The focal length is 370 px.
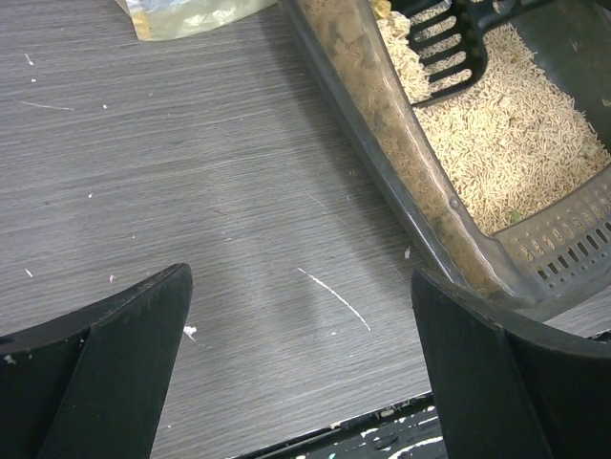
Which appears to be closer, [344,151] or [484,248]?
[484,248]

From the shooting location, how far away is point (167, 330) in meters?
0.12

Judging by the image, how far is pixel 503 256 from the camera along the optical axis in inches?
9.59

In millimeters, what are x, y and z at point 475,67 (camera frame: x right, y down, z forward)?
(137, -132, 298)

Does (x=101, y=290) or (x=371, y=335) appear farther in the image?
(x=371, y=335)

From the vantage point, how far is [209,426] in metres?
0.27

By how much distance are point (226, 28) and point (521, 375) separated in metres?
0.34

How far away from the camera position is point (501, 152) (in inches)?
12.95

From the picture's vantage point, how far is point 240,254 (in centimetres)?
29.5

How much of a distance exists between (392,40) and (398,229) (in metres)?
0.16

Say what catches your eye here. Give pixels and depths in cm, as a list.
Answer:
- table (210,191): 29.8 cm

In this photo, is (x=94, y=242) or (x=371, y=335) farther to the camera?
(x=371, y=335)

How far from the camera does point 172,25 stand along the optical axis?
0.30 metres

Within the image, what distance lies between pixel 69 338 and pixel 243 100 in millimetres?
273

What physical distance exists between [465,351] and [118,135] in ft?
0.95

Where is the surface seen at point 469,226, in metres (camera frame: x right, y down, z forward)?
(0.105, -0.003, 0.239)

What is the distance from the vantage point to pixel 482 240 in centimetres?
23.9

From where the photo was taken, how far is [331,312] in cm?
30.2
